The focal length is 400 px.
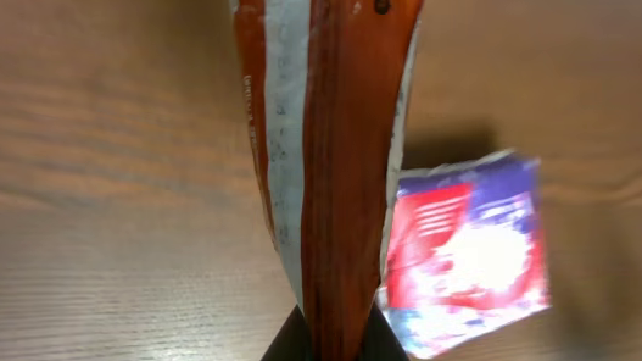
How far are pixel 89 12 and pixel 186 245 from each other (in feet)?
0.50

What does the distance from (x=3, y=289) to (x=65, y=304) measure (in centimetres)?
3.2

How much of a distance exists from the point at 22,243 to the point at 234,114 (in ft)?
0.47

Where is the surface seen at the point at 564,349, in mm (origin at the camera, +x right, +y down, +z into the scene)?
(252, 174, 400)

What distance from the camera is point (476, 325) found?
0.921 feet

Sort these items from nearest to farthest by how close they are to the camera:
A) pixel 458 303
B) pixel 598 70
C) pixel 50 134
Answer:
pixel 50 134 < pixel 458 303 < pixel 598 70

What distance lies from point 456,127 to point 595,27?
0.21 meters

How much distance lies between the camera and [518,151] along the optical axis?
1.195 ft

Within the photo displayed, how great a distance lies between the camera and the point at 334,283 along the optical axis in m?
0.07

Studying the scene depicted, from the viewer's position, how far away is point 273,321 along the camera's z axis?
0.29 m

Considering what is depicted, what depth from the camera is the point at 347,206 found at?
6.7cm

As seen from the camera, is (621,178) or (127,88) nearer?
(127,88)

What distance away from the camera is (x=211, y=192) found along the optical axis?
26.6 centimetres

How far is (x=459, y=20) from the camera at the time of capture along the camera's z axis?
332 millimetres

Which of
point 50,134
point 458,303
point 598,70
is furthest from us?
point 598,70

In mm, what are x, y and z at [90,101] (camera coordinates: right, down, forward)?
(-137, -47, 238)

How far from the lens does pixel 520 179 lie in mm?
294

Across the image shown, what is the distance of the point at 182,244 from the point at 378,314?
0.680ft

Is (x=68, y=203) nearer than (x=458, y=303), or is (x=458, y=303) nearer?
(x=68, y=203)

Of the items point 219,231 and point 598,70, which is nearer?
point 219,231

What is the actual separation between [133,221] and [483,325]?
0.821 feet

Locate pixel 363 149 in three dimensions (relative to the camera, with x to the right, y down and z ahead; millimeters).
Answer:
(7, -5, 65)

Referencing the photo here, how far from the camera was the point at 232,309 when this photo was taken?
27.5 cm
